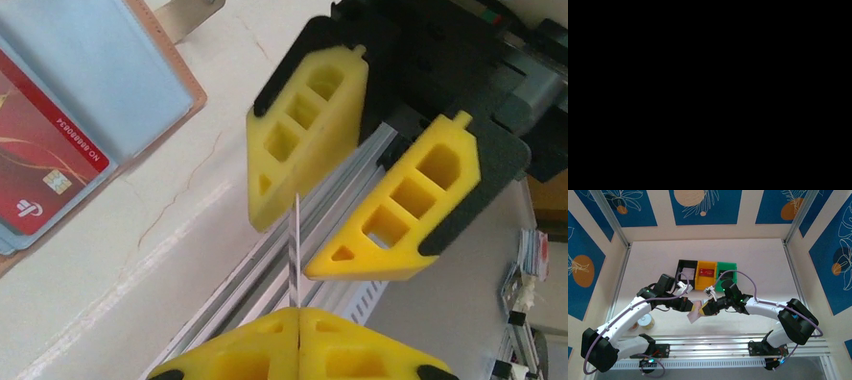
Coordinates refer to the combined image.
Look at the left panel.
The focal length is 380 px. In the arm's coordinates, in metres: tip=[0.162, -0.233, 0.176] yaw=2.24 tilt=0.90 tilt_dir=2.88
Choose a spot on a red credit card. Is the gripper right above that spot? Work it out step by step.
Red credit card: at (34, 168)
Where the gripper would land: (93, 261)
Offset right in the picture ~ -0.031 m
Offset up in the picture ~ 0.050 m
Picture right, in the arm's axes = (cos(yaw), sin(yaw)) = (cos(2.24), sin(2.24)) = (-0.620, 0.784)
Picture up, in the arm's axes = (-sin(yaw), cos(yaw)) = (-0.784, -0.620)
Move = offset right * picture right + offset up * picture up = -0.031 * (-0.620, 0.784) + 0.050 * (-0.784, -0.620) = (-0.020, -0.055) m
New position = tip + move = (0.162, -0.233) + (-0.020, -0.055) = (0.142, -0.288) m
Distance to move = sqrt((-0.020)**2 + (-0.055)**2) = 0.059 m
Lined up (within 0.02 m)? 0.059 >= 0.02, so no
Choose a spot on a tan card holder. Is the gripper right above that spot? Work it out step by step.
Tan card holder: at (179, 101)
Where the gripper would land: (93, 261)
Offset right in the picture ~ 0.042 m
Offset up in the picture ~ 0.094 m
Picture right, in the arm's axes = (cos(yaw), sin(yaw)) = (cos(2.24), sin(2.24)) = (-0.620, 0.784)
Picture up, in the arm's axes = (-sin(yaw), cos(yaw)) = (-0.784, -0.620)
Move = offset right * picture right + offset up * picture up = 0.042 * (-0.620, 0.784) + 0.094 * (-0.784, -0.620) = (-0.100, -0.025) m
New position = tip + move = (0.162, -0.233) + (-0.100, -0.025) = (0.062, -0.258) m
Distance to move = sqrt((-0.100)**2 + (-0.025)**2) = 0.103 m
Lined up (within 0.02 m)? 0.103 >= 0.02, so no
